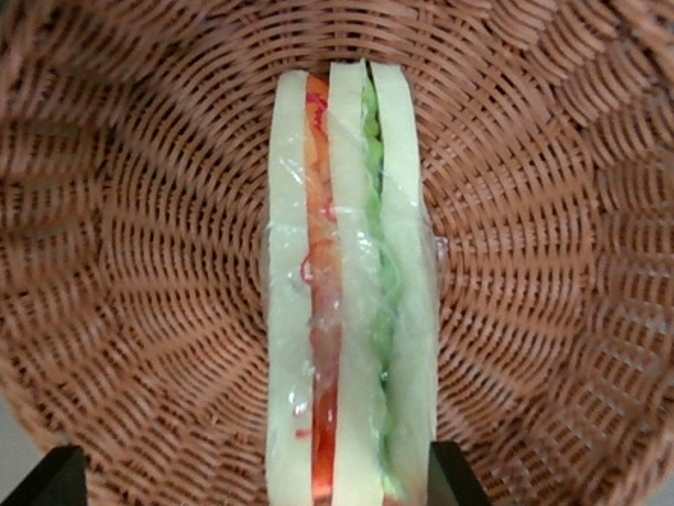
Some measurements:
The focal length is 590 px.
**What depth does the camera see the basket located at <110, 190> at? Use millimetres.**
Around 261 mm

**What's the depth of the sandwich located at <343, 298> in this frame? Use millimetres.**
Around 169 mm

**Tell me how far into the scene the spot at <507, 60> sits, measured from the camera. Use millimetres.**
Around 224 mm

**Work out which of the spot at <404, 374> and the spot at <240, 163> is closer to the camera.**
The spot at <404, 374>

